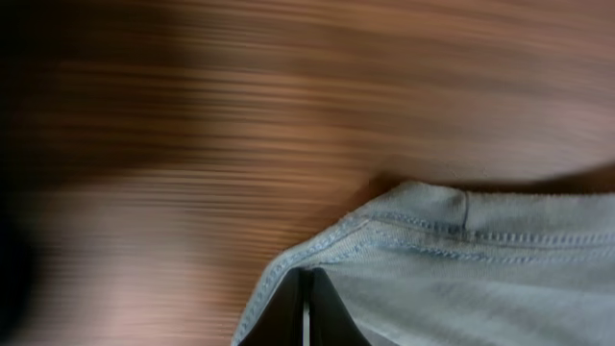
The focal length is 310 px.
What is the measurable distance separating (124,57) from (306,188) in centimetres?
6.1

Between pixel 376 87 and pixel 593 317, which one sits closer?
pixel 376 87

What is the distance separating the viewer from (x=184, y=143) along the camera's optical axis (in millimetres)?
89

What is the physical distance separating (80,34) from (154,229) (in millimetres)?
56

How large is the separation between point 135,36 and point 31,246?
0.221ft

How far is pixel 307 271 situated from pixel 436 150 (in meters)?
0.055

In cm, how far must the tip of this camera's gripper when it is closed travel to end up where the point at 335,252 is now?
1.4

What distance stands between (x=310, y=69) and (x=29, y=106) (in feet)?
0.250

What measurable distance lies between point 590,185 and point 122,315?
0.159 meters

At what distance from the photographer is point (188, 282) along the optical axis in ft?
0.313

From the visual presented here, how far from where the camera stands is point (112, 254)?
3.62 inches

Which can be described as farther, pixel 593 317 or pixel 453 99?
pixel 593 317

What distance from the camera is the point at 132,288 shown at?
0.310ft

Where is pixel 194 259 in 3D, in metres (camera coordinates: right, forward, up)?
(-0.035, 0.094, -0.026)

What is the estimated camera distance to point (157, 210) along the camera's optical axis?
0.298 feet

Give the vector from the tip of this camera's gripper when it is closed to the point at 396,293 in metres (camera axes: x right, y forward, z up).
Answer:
(0.031, 0.010, -0.007)

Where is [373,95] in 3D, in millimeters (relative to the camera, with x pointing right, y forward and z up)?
(19, 92, 23)

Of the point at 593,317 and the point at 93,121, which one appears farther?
the point at 593,317

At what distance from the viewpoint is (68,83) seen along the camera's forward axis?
0.270 feet

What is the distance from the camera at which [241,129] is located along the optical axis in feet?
0.293

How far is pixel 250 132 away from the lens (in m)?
0.090

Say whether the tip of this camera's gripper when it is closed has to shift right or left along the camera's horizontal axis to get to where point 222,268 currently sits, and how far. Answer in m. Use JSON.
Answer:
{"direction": "left", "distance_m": 0.025}

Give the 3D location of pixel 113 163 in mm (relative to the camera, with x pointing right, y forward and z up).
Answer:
(-55, 87, 3)

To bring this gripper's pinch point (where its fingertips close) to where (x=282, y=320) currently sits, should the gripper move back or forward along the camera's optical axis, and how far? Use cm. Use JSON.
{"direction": "back", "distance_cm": 3.2}

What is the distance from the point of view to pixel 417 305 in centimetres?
10.7
